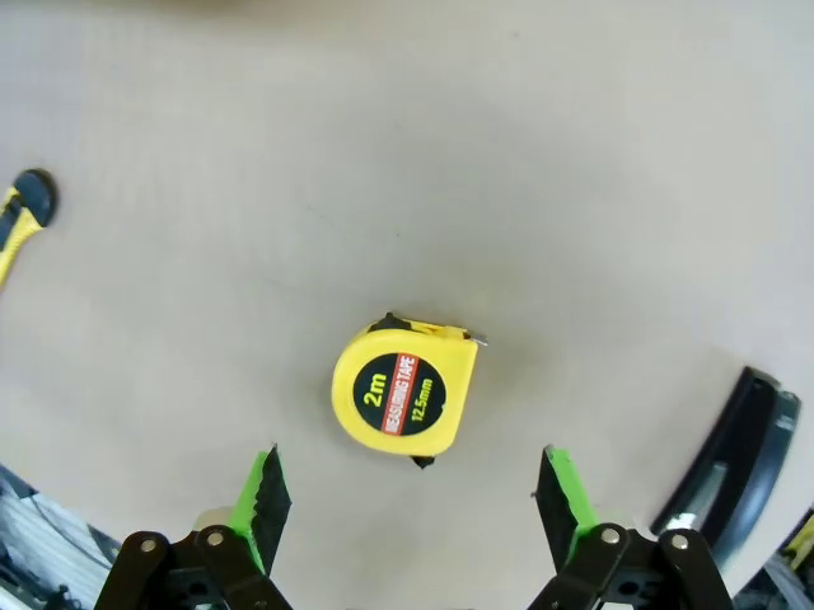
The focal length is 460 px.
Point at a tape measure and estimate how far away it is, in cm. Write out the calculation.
Position in the image: (402, 374)
Endpoints: (380, 451), (420, 322)
Span in the image = sqrt((420 - 380)**2 + (451 - 322)**2) = 135 px
Real span ~ 6.0 cm
Distance from the camera = focal length * real span / span in the image = 460 * 6.0 / 135 = 20.4 cm
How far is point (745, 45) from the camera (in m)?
0.158
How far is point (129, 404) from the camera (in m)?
0.223
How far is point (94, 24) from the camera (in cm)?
16.2
